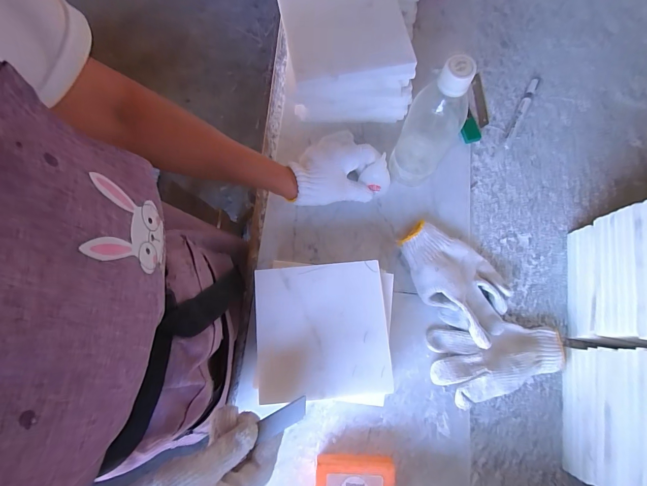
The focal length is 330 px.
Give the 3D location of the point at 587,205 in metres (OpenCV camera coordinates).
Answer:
(0.407, -0.058, 0.513)

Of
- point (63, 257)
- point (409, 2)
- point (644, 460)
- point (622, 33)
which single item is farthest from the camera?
point (622, 33)

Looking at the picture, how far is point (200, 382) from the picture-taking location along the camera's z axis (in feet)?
1.099

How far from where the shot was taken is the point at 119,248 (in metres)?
0.195

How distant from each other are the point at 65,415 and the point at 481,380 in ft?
1.356

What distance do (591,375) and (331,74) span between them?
48.8 cm

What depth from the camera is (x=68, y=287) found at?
166 millimetres

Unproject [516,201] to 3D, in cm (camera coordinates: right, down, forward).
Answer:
(29.7, -6.4, 51.2)

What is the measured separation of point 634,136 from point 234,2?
1.686 metres

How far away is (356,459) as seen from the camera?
403 mm

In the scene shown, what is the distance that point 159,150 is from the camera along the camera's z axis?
1.123 ft

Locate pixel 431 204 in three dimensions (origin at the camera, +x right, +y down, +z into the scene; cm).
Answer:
(16.1, -5.7, 49.5)

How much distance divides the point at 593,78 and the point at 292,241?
1.903 feet

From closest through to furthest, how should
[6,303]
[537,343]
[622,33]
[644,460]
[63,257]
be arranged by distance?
[6,303] < [63,257] < [644,460] < [537,343] < [622,33]

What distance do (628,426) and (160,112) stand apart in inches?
22.73

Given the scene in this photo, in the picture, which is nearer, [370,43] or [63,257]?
[63,257]

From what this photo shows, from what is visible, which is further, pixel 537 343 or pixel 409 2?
pixel 409 2

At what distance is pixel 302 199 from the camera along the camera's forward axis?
1.400 ft

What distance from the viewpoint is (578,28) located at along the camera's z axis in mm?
594

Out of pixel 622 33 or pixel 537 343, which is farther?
pixel 622 33

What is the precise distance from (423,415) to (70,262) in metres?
0.423

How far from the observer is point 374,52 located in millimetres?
404

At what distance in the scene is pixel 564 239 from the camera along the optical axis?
500 millimetres
